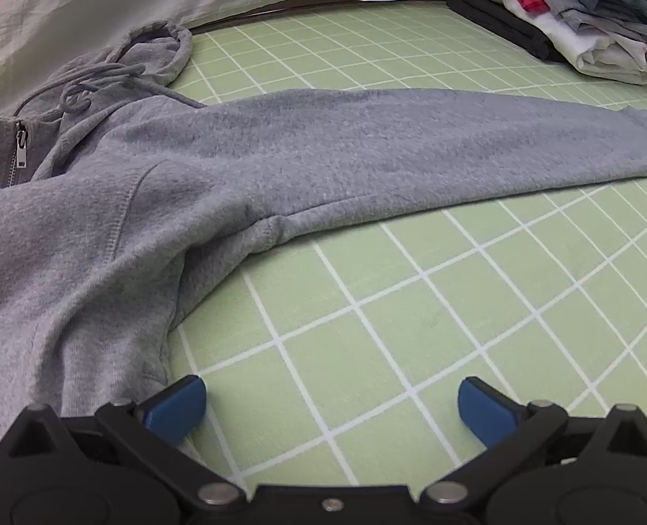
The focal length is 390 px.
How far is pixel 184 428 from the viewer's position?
108mm

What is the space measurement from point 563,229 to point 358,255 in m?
0.132

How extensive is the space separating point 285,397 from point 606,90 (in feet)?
1.708

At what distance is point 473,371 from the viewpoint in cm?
15.4

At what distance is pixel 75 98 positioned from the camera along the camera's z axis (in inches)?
10.62

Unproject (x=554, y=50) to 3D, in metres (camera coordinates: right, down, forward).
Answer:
(0.294, -0.280, 0.388)

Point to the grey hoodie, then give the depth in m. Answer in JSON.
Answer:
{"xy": [65, 247], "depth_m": 0.168}

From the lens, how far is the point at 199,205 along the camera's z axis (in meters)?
0.191

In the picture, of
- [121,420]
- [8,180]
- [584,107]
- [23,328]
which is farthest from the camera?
[584,107]

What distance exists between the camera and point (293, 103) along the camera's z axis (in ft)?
0.896

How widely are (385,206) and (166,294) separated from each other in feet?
0.397

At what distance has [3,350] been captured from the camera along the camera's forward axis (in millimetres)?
144

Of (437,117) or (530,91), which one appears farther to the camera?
(530,91)

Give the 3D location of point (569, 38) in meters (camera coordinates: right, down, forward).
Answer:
(0.291, -0.277, 0.346)

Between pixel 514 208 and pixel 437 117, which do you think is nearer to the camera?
pixel 514 208

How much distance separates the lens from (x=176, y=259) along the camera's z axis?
175 millimetres

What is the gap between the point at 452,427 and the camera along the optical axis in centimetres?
14.0

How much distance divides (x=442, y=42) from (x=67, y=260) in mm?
449
